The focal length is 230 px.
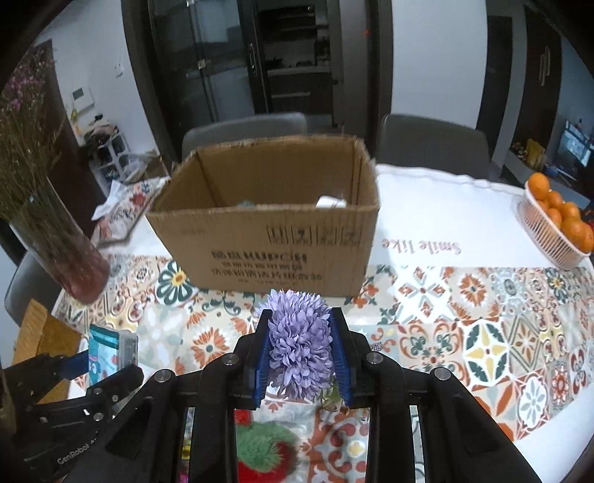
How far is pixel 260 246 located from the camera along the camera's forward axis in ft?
0.71

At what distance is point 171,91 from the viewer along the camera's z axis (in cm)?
107.0

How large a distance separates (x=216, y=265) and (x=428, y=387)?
24.0 centimetres

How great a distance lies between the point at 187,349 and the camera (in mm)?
256

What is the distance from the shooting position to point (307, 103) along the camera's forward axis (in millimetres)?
2612

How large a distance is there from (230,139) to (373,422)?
0.62m

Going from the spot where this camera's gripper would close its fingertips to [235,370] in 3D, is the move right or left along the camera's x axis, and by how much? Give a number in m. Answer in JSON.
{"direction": "left", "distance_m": 0.025}

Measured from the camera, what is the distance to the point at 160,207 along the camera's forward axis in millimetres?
221

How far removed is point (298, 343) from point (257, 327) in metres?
0.02

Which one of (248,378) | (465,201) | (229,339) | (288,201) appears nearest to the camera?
(248,378)

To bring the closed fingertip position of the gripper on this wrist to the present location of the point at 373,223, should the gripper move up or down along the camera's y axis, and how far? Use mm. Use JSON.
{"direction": "up", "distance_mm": 63}

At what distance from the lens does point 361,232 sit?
0.19m

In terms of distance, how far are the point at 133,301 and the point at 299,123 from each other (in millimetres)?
513

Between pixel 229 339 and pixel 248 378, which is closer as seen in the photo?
pixel 248 378

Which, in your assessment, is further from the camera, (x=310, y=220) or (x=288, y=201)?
(x=288, y=201)

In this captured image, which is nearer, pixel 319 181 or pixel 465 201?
pixel 319 181

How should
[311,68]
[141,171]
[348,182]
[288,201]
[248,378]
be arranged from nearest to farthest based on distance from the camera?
1. [248,378]
2. [348,182]
3. [288,201]
4. [141,171]
5. [311,68]

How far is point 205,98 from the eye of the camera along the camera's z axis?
114.0 centimetres

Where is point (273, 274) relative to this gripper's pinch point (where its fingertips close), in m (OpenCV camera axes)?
(-0.031, -0.017, 0.125)

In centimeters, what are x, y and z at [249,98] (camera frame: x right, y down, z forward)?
(-32.0, -98.7, 116.6)

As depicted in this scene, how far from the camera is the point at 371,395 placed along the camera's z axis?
0.208ft

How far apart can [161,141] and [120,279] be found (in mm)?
1435

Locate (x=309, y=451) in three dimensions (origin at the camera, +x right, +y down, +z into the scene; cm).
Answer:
(1.0, 20.3, 17.3)

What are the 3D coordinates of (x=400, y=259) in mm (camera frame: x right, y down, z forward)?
(149, 5, 320)

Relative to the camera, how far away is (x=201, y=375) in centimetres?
6.7

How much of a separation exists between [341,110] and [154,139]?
1.33 metres

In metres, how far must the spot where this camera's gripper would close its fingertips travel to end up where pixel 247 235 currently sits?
0.11
